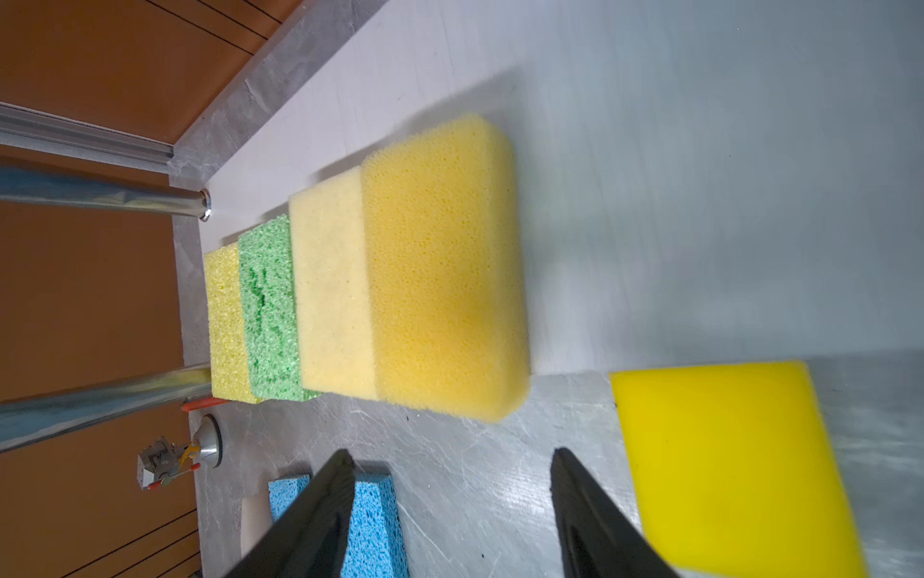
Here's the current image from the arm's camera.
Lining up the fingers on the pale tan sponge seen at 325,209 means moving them 6.9cm left and 3.8cm up.
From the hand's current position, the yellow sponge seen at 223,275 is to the left.
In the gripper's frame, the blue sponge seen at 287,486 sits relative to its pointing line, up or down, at 25.7cm down.
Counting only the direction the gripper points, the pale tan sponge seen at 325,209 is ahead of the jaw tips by 12.1cm.
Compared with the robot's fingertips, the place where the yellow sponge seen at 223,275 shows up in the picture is higher.
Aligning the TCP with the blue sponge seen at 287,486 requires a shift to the left.
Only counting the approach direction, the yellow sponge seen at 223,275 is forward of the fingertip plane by 18.7cm.
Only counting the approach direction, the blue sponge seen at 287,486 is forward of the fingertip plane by 15.9cm.
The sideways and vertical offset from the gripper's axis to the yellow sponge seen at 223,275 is 19.0cm left and 3.3cm down.
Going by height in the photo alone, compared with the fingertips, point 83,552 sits lower.
